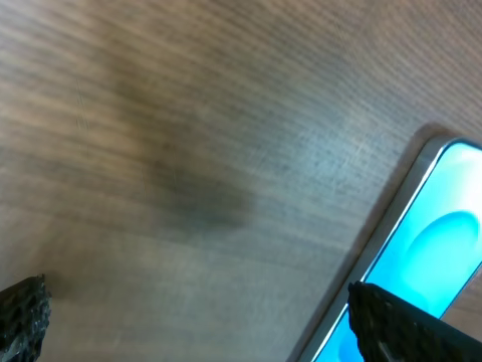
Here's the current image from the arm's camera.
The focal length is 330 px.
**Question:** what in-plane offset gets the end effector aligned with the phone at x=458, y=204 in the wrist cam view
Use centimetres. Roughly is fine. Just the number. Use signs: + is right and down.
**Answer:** [11, 0]

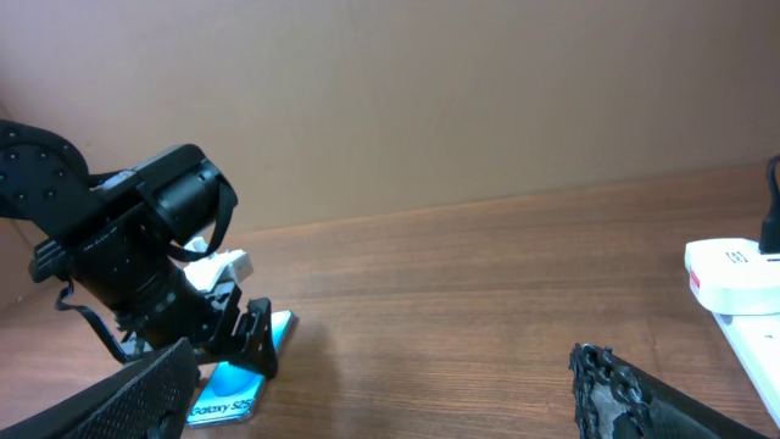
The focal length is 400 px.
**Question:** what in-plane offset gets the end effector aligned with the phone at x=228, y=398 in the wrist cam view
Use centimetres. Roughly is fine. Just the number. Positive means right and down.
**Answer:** [-15, 23]

